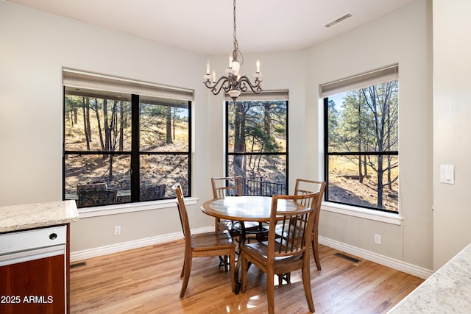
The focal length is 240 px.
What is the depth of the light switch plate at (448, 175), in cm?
198.3
